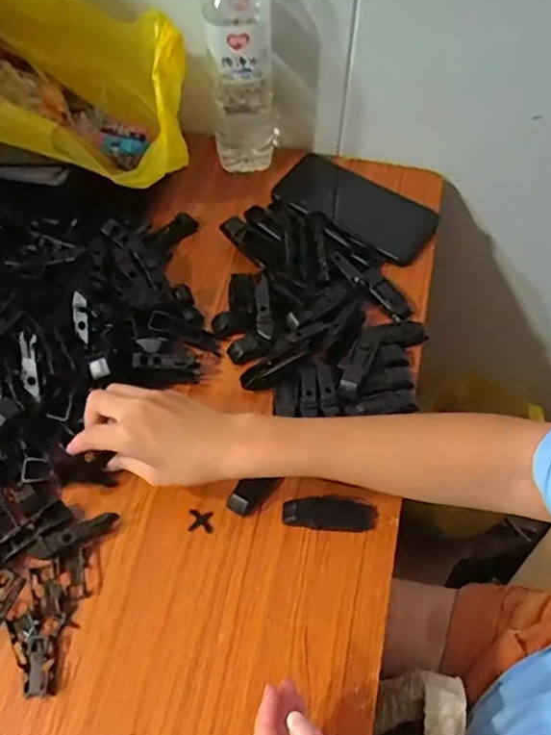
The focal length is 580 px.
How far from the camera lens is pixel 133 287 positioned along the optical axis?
54.0cm

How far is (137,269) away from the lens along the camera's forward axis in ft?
1.804

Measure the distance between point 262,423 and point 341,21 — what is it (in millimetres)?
424

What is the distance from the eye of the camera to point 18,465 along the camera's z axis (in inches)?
17.59

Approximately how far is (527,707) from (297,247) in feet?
1.419

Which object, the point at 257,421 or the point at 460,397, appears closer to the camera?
the point at 257,421

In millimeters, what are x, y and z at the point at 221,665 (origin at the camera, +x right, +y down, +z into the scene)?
(-38, 209, 384)

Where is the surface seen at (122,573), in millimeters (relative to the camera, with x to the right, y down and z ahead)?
(-115, 156, 420)

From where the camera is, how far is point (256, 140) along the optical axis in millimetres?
652

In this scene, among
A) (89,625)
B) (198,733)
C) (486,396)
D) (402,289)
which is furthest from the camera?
(486,396)

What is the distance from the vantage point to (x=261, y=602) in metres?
0.405

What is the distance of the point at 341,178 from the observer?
0.660m

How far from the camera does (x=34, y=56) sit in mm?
628

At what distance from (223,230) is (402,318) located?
0.658 ft

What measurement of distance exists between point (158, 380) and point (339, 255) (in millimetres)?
210

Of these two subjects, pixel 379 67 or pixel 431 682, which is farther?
pixel 379 67

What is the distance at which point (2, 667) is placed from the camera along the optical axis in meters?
0.385

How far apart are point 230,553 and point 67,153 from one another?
15.23 inches

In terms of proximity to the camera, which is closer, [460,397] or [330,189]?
[330,189]

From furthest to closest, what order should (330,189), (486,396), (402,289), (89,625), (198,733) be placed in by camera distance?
(486,396) > (330,189) > (402,289) > (89,625) > (198,733)

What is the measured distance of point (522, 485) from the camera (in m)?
0.358

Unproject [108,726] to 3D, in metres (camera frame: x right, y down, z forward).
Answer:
(-0.112, 0.240, 0.361)

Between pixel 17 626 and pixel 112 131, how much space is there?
1.623 ft
